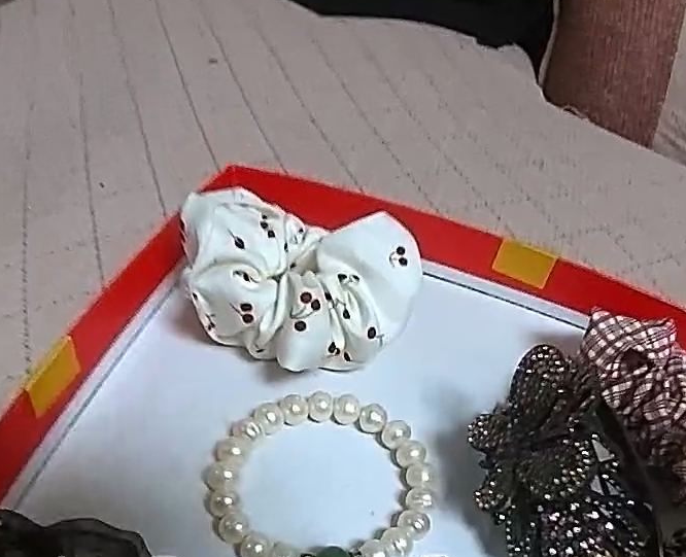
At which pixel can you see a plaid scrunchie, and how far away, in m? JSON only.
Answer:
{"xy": [679, 393], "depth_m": 0.202}

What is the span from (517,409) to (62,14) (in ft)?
1.759

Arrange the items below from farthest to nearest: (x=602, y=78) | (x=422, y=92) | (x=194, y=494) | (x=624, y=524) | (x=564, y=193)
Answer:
(x=602, y=78) > (x=422, y=92) > (x=564, y=193) > (x=194, y=494) > (x=624, y=524)

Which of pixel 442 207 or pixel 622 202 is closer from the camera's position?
pixel 442 207

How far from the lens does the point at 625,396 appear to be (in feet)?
0.668

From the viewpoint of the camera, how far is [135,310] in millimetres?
225

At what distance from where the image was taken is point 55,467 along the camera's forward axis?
178mm

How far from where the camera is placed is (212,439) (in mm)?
195

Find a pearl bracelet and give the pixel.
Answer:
[318,491]

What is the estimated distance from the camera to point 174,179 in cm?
32.0

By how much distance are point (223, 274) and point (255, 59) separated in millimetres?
297

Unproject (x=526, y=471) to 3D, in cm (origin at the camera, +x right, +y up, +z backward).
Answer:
(5.1, -5.1, -16.3)

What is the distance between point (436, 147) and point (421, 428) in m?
0.222

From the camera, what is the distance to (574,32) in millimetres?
511

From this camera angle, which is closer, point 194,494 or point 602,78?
point 194,494

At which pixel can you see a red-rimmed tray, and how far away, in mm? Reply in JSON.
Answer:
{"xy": [93, 357], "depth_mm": 202}

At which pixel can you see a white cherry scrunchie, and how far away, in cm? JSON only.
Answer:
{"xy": [302, 296], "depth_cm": 19.9}

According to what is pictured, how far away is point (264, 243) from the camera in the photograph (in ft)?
0.687

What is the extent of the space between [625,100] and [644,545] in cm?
44.6

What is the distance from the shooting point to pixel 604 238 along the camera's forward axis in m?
0.342

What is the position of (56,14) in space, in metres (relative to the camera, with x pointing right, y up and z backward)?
(-0.256, 0.259, -0.515)
